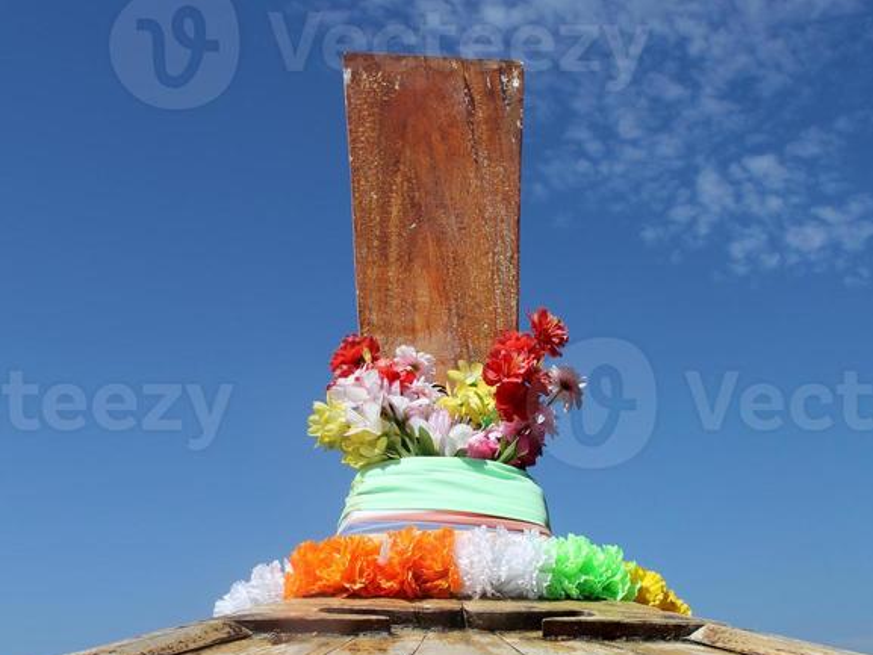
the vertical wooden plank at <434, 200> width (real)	0.25 metres
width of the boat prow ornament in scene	0.31 metres
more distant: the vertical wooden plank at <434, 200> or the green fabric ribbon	the vertical wooden plank
